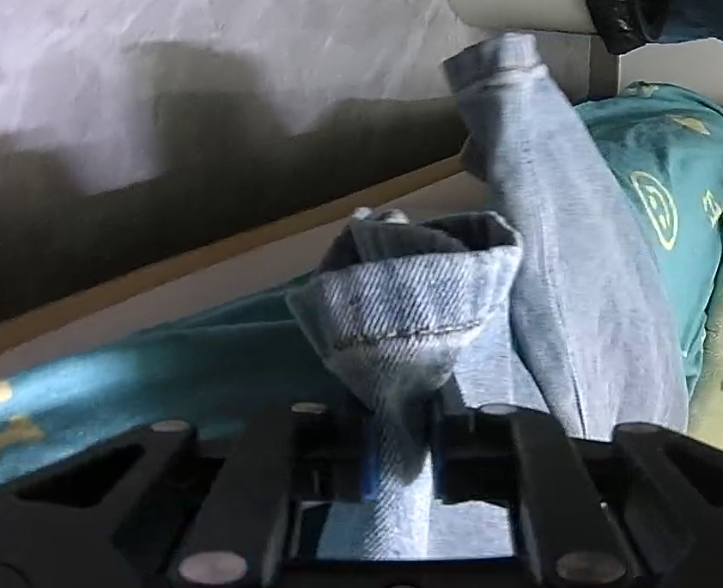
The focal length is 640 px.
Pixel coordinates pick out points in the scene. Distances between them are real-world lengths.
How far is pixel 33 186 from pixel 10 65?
9.2 centimetres

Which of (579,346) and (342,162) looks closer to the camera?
(579,346)

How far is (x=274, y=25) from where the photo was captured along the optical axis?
1.893 ft

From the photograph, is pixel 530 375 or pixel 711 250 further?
pixel 711 250

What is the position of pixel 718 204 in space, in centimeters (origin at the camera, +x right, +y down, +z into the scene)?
(39.5, -9.3, 62.7)

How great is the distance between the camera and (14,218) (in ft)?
1.397

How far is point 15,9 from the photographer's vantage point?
378 mm

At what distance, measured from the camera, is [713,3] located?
69.5 cm

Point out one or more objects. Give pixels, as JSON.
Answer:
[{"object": "jeans", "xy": [415, 312]}]

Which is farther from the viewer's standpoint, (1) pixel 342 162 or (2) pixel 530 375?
(1) pixel 342 162

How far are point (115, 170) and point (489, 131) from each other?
0.344 m

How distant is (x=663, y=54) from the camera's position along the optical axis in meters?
1.121

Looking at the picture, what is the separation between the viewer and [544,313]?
272 mm

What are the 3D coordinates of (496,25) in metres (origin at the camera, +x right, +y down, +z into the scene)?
(0.185, -0.369, 0.816)

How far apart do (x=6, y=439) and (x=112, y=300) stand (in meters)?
0.146

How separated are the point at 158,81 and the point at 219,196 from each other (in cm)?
12.6

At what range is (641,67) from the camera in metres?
1.174

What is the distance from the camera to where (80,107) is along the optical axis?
446 mm
